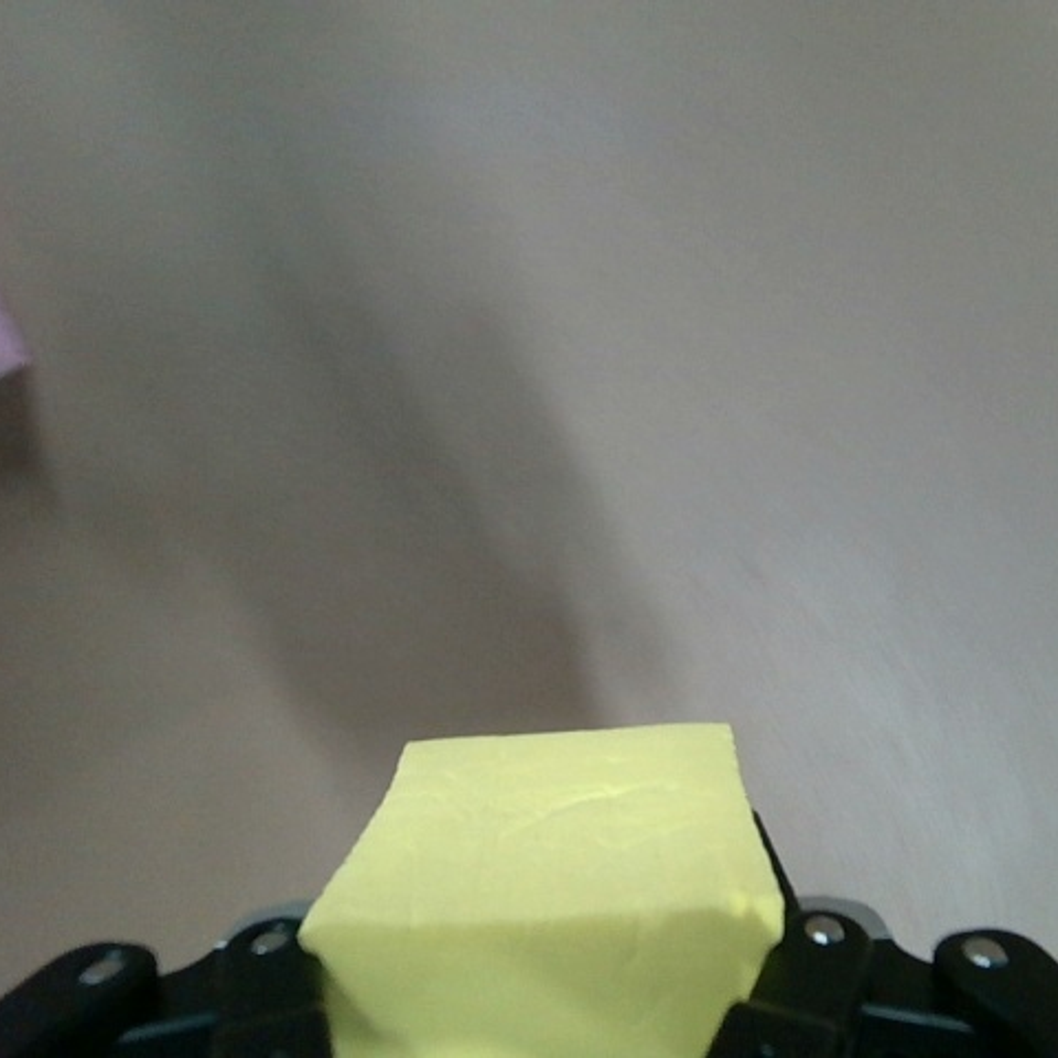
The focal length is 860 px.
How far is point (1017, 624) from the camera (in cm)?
24.3
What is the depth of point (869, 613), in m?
0.242
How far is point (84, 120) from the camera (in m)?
0.228
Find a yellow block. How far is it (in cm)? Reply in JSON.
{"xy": [545, 893], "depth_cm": 11.1}
